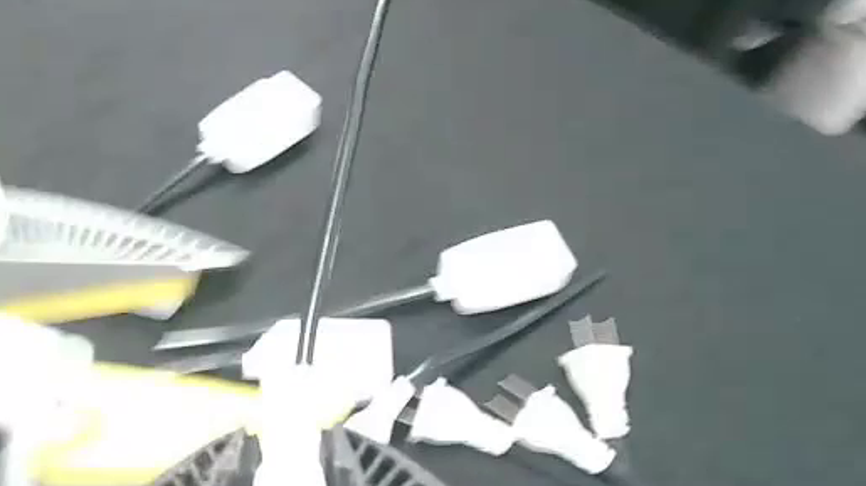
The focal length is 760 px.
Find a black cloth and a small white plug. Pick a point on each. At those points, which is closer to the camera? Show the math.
Black cloth: pixel (64, 56), depth ≈ 39.1 cm
Small white plug: pixel (449, 417), depth ≈ 31.0 cm
Comparison: 31.0 < 39.1
Closer to the camera: small white plug
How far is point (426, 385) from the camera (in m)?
0.317
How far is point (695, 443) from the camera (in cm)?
31.9
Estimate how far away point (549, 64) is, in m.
0.410
